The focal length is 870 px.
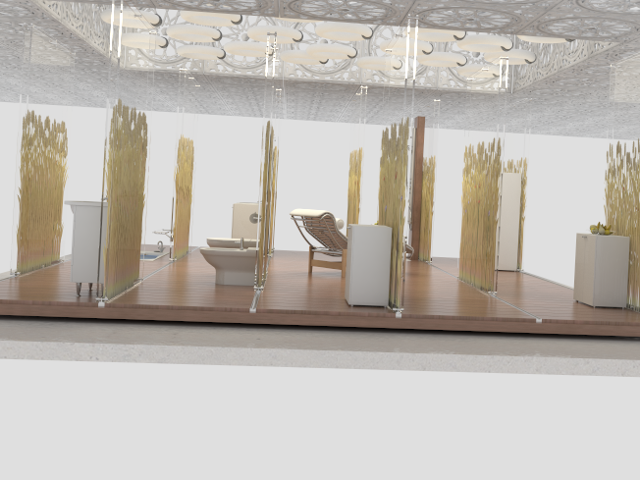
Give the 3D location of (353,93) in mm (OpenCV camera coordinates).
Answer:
(587, -2543, 15041)

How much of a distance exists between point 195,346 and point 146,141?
3.12 meters

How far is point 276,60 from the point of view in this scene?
928 centimetres

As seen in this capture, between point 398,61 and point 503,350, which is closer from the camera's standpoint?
point 503,350

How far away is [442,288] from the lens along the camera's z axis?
9.95 metres

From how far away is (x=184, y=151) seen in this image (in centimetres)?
1206

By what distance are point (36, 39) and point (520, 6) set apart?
5048mm

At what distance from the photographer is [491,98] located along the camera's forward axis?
31.5 ft

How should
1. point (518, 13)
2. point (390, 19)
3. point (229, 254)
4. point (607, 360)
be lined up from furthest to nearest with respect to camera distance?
1. point (229, 254)
2. point (390, 19)
3. point (518, 13)
4. point (607, 360)

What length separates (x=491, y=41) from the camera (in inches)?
419

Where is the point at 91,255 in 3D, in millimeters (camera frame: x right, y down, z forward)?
(-1982, 131, 7798)

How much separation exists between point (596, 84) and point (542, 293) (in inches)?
158

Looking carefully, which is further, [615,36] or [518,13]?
[615,36]

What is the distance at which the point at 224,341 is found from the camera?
681cm

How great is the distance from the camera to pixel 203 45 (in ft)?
44.9

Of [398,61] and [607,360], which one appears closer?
[607,360]

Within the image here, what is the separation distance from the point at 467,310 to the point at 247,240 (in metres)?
3.04

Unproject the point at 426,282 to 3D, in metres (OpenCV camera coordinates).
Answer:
(1.30, 0.52, 10.59)

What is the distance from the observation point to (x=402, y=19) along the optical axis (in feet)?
28.1

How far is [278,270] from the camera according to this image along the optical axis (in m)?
11.3

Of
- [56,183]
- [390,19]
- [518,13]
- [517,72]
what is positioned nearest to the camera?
[518,13]

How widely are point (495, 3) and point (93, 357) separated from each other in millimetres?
4501

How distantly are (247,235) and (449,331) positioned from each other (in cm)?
645
